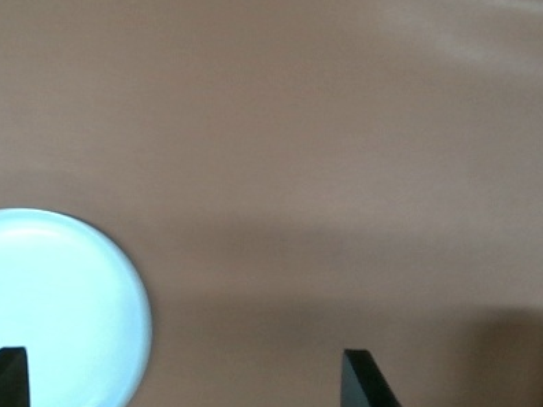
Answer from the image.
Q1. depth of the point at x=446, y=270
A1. about 48.8 cm

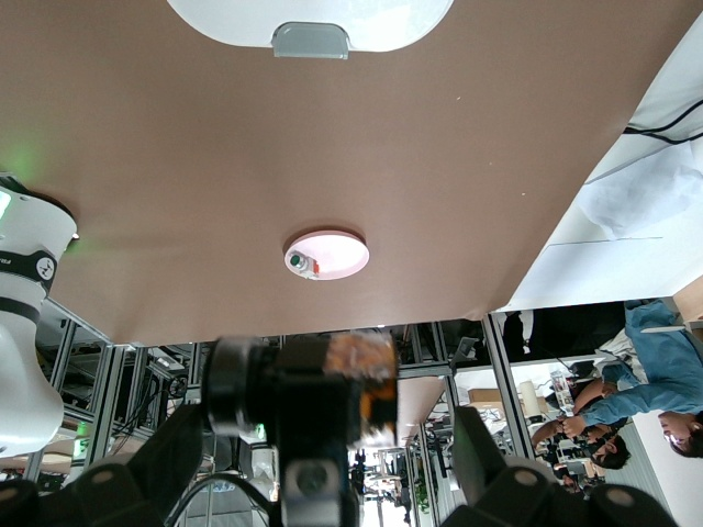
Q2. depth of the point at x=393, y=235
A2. about 90.5 cm

